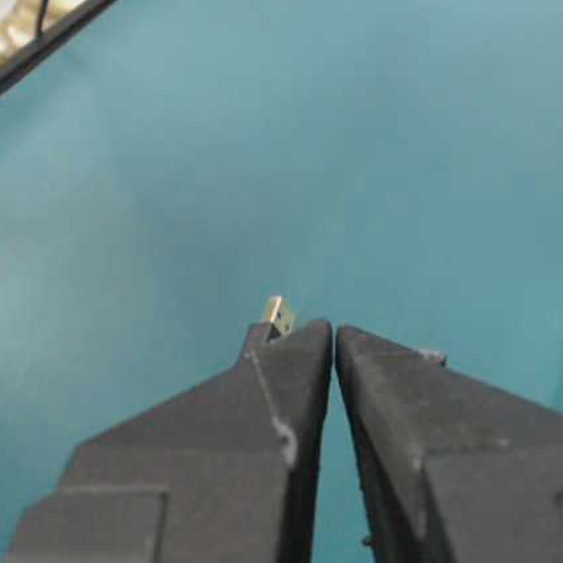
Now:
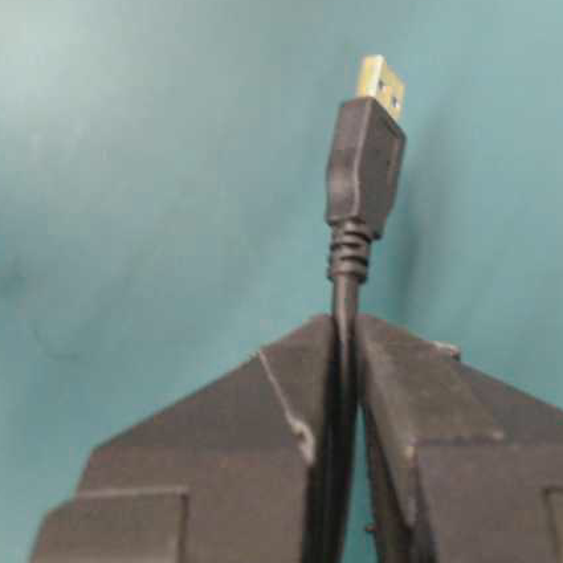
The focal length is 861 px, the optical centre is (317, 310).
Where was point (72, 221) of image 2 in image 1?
[15, 434]
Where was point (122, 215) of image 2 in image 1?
[56, 428]
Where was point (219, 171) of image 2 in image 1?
[135, 394]
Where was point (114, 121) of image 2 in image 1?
[53, 358]
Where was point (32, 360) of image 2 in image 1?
out of view
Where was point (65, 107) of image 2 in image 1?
[15, 349]
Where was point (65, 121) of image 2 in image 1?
[14, 359]
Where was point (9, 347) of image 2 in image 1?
out of view
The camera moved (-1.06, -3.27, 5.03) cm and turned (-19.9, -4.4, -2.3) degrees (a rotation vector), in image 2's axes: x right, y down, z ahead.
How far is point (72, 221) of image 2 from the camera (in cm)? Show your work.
Same point in image 1: (15, 434)
Lens distortion: small
Without the rotation = (15, 434) rotated by (19.9, 4.4, 2.3) degrees = (86, 121)
Parallax in y = 121 - 221 = -100 px
Pixels from centre = 121 - 310 = -189 px
Depth = (focal length * move down - pixels from centre * move ahead) / parallax = (861 * (-3.27) - (-189) * 5.03) / (-100) = (-2815.47 - (-950.67)) / (-100) = -1864.8 / (-100) = 18.6 cm
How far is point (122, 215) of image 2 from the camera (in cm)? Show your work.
Same point in image 1: (56, 428)
Lens distortion: small
Without the rotation = (56, 428) rotated by (19.9, 4.4, 2.3) degrees = (125, 117)
Parallax in y = 117 - 215 = -98 px
Pixels from centre = 117 - 310 = -193 px
Depth = (focal length * move down - pixels from centre * move ahead) / parallax = (861 * (-3.27) - (-193) * 5.03) / (-98) = (-2815.47 - (-970.79)) / (-98) = -1844.68 / (-98) = 18.8 cm
